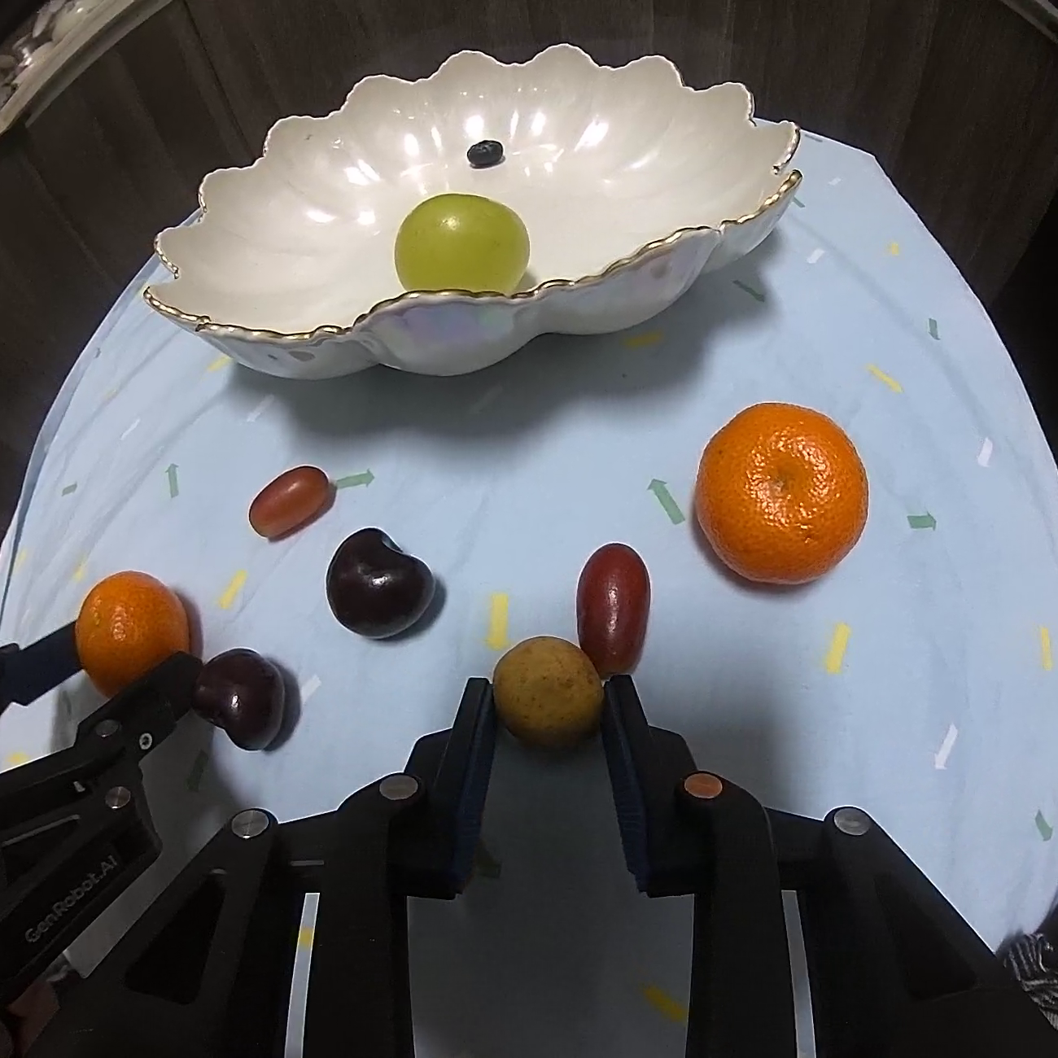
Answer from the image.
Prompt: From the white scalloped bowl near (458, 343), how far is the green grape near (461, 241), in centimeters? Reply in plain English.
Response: 5.7 centimeters or so.

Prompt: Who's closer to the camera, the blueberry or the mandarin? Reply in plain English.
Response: The closer one is the mandarin.

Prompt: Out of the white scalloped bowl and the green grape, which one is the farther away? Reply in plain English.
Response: It's the green grape.

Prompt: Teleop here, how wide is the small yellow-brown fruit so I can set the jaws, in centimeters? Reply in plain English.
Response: The small yellow-brown fruit: about 2.5 centimeters.

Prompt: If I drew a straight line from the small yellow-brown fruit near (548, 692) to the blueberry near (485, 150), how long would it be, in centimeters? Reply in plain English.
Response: Around 28.9 centimeters.

